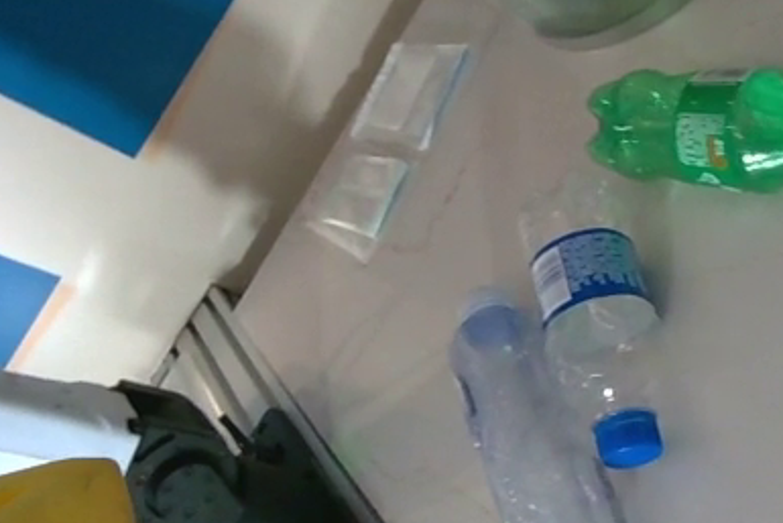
Q1. What is the distance between the blue cap @ (629,440) and the green bottle @ (733,129), measured point to point?
A1. 5.9 in

Q2. open gripper how much for the blue cap @ (629,440)?
A2. 1.2 in

Q3. How far into the scene is the green bottle, counting from the camera?
A3. 14.7 in

Q4. Say the depth of the blue cap @ (629,440).
A4. 14.2 in

